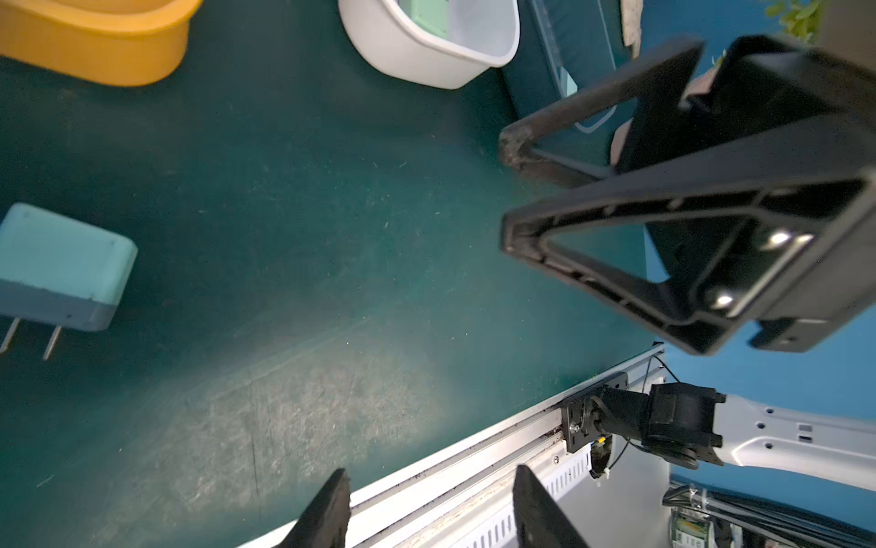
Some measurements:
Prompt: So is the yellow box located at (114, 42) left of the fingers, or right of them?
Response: left

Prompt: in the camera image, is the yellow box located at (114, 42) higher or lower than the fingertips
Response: higher

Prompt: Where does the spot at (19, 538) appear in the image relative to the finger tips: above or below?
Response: below

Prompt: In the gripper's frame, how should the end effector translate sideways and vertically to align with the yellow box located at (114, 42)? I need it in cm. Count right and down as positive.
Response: (-13.4, -11.8)

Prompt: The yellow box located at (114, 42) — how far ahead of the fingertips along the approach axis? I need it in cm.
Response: 9.7

